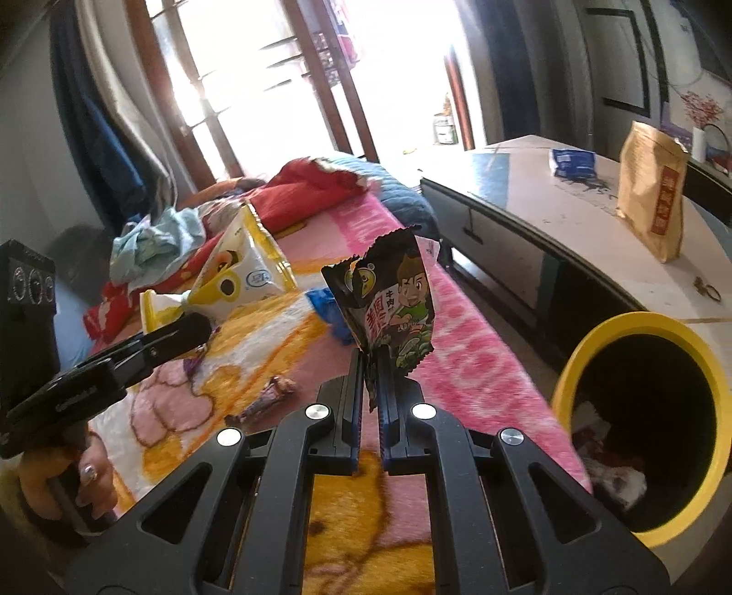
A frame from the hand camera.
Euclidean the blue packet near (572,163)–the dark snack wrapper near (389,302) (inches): 35.7
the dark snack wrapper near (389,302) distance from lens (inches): 4.5
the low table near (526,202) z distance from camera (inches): 24.4
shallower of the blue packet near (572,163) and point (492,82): blue packet near (572,163)
